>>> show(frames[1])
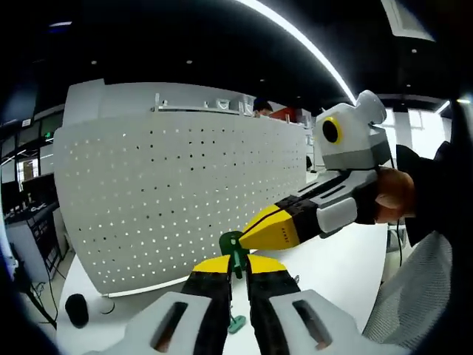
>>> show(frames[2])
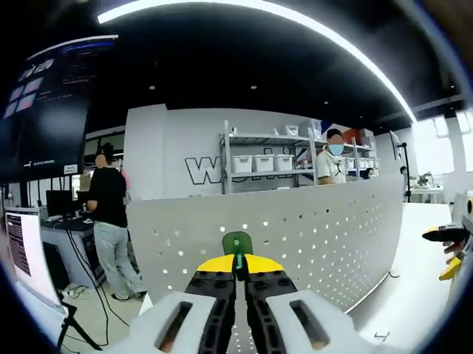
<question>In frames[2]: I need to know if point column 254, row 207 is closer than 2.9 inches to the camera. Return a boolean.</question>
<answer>False</answer>
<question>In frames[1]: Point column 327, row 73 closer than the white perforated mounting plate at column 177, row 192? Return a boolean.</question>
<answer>False</answer>
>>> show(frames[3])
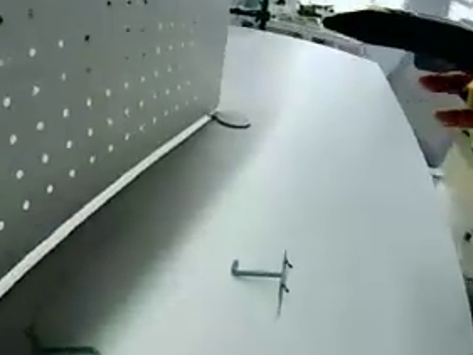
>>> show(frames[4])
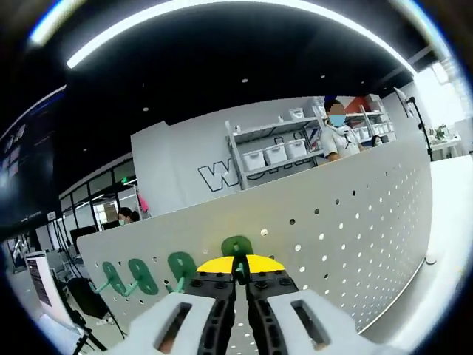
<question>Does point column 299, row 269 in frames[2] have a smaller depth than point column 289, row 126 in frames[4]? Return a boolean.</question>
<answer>True</answer>
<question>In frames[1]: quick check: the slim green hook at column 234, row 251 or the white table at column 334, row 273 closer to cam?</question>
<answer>slim green hook</answer>
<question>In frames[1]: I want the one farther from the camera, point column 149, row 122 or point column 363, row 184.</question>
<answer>point column 149, row 122</answer>
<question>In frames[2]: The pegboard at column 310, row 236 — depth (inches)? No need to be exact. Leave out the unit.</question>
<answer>8</answer>
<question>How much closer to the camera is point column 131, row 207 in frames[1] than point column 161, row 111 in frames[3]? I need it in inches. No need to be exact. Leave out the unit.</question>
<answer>5</answer>
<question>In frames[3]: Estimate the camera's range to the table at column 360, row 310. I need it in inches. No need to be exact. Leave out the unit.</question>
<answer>10</answer>
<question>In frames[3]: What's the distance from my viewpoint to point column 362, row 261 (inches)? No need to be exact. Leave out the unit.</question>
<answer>12</answer>
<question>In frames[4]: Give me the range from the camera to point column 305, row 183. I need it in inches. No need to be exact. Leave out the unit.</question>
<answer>5</answer>
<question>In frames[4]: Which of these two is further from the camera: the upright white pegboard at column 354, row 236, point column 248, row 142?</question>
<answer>point column 248, row 142</answer>
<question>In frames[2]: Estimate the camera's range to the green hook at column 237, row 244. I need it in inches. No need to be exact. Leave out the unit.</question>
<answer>5</answer>
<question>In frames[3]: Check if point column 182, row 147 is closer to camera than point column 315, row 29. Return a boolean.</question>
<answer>True</answer>
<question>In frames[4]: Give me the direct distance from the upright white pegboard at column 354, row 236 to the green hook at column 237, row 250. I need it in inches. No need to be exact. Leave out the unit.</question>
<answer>5</answer>
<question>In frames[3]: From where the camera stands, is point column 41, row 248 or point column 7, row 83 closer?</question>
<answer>point column 7, row 83</answer>
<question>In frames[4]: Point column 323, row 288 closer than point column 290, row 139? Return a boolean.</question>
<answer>True</answer>
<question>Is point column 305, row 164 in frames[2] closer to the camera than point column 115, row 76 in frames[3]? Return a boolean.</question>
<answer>False</answer>
